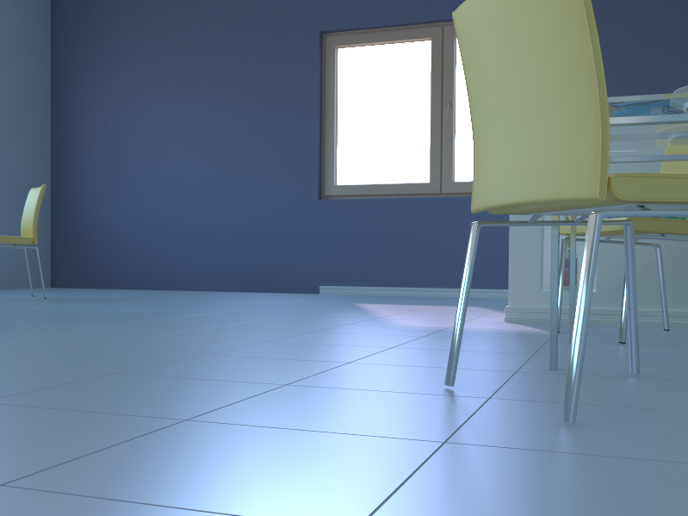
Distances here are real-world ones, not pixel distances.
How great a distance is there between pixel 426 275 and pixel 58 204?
10.8 ft

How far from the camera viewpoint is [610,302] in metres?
2.98

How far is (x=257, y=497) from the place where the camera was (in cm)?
75

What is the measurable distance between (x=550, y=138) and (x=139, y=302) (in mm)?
3503

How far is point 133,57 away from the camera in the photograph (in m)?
6.37

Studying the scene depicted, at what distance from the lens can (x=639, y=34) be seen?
5016mm

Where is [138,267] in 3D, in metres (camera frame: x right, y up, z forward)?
(-1.70, -0.08, 6.34)

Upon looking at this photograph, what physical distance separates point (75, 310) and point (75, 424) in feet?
8.77

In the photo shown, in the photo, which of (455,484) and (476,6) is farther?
(476,6)

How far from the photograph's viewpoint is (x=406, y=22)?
557 centimetres

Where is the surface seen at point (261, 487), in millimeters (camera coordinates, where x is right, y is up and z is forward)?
(-86, -238, 787)

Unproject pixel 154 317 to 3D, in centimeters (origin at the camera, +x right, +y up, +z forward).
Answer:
(-79, -25, 321)

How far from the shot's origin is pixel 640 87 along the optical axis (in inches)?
197

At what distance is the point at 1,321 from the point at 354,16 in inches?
146

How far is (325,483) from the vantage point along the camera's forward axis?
0.80 metres

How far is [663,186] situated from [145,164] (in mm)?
5620

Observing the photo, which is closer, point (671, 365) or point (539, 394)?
point (539, 394)

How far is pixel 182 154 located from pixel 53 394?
5041 mm

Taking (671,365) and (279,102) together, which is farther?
(279,102)

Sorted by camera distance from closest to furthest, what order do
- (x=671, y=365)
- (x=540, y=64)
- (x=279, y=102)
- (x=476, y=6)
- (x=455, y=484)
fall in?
1. (x=455, y=484)
2. (x=540, y=64)
3. (x=476, y=6)
4. (x=671, y=365)
5. (x=279, y=102)

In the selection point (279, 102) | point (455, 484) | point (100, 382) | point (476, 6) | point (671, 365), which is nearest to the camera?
point (455, 484)

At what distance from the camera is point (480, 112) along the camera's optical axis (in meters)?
1.39

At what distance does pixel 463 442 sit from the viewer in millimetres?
989
